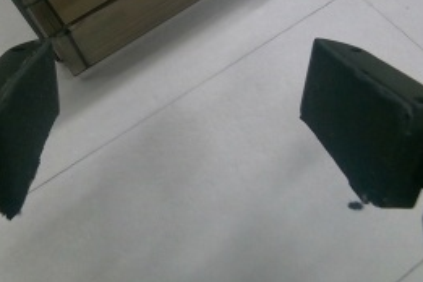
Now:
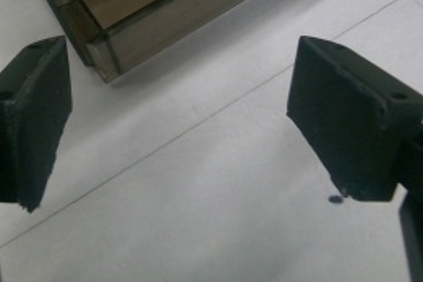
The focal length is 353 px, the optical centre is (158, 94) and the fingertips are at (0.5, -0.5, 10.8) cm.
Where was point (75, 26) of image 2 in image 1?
[40, 23]
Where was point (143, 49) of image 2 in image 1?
[107, 43]
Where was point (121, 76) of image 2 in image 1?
[88, 69]
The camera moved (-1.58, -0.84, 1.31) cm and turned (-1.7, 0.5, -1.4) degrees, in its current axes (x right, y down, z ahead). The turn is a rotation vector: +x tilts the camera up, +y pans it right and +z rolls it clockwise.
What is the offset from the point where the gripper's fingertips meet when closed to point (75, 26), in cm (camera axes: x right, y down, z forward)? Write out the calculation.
Match in image 1: (40, 23)
Lens distortion: small
Without the rotation = (40, 23) rotated by (1.7, -0.5, 1.4) degrees = (38, 9)
Disparity in x = 38 − 75 = -37 px
Pixels from centre = 38 − 158 = -120 px
Depth = (focal length × move right − pixels from centre × move ahead) ÷ disparity = (353 × (-1.58) − (-120) × 1.31) ÷ (-37) = (-557.74 − (-157.2)) ÷ (-37) = -400.54 ÷ (-37) = 10.8 cm
Right of the camera = (x − centre x) × depth ÷ focal length = (75 − 158) × 10.8 ÷ 353 = -2.5 cm
Down from the camera = (y − centre y) × depth ÷ focal length = (26 − 94) × 10.8 ÷ 353 = -2.1 cm
From the fingertips = (right, down, depth) − fingertips = (-2.5, -2.1, 10.8) − (0.5, -0.5, 10.8) = (-3.0, -1.6, 0.0) cm
Would closing now pinch that exact spot? maybe
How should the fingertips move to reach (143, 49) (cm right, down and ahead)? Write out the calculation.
Match in image 1: (107, 43)
Lens distortion: small
Without the rotation = (107, 43) rotated by (1.7, -0.5, 1.4) degrees = (105, 31)
Disparity in x = 105 − 143 = -38 px
Pixels from centre = 105 − 158 = -53 px
Depth = (focal length × move right − pixels from centre × move ahead) ÷ disparity = (353 × (-1.58) − (-53) × 1.31) ÷ (-38) = (-557.74 − (-69.43)) ÷ (-38) = -488.31 ÷ (-38) = 12.9 cm
Right of the camera = (x − centre x) × depth ÷ focal length = (143 − 158) × 12.9 ÷ 353 = -0.5 cm
Down from the camera = (y − centre y) × depth ÷ focal length = (49 − 94) × 12.9 ÷ 353 = -1.6 cm
From the fingertips = (right, down, depth) − fingertips = (-0.5, -1.6, 12.9) − (0.5, -0.5, 10.8) = (-1.0, -1.1, 2.1) cm
Would closing now pinch that exact spot? no
